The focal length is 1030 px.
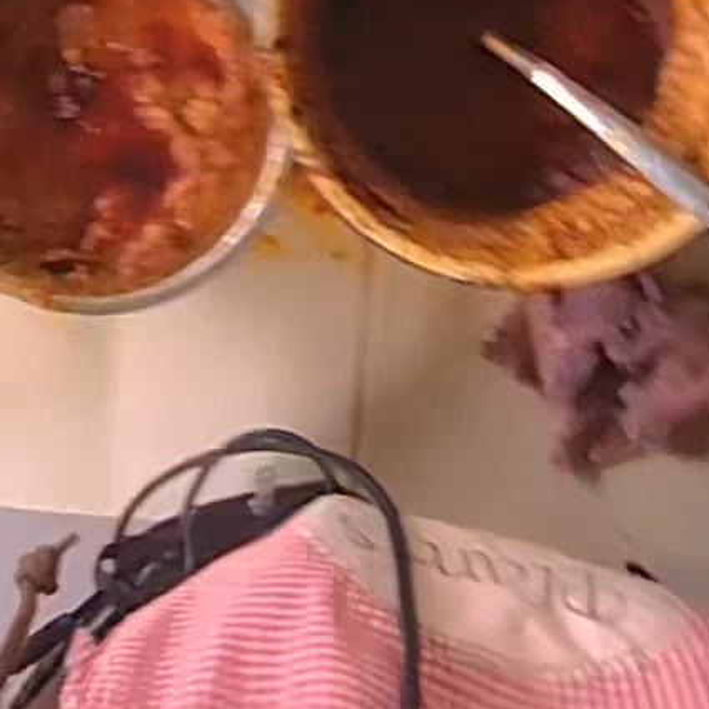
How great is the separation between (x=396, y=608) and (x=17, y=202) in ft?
1.140

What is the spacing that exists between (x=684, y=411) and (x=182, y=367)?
0.287 meters

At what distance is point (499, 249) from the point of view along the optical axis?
53.4cm

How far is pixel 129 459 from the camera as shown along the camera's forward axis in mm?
638

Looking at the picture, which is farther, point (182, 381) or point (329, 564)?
point (182, 381)

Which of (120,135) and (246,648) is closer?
(246,648)

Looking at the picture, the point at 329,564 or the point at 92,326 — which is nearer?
the point at 329,564

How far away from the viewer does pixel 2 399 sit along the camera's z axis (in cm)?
63.0

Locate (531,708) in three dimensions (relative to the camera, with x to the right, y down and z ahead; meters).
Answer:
(0.051, 0.106, 0.349)

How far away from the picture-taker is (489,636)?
0.366 m

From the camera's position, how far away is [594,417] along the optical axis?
64.4 cm

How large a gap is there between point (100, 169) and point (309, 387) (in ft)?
0.602

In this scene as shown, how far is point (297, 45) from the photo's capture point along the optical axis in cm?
52.6

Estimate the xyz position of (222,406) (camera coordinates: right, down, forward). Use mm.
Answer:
(-82, 31, 638)

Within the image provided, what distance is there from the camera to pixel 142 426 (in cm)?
63.6

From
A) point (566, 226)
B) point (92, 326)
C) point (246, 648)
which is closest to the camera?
point (246, 648)

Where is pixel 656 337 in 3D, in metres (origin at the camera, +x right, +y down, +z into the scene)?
(0.165, -0.013, 0.613)

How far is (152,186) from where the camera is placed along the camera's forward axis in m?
0.573

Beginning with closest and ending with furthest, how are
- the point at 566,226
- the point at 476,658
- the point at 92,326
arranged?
the point at 476,658, the point at 566,226, the point at 92,326

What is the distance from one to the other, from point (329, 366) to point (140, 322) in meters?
0.118

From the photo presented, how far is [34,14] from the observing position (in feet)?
1.815

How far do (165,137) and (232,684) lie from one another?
33.9 centimetres

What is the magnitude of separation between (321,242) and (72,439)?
0.198m
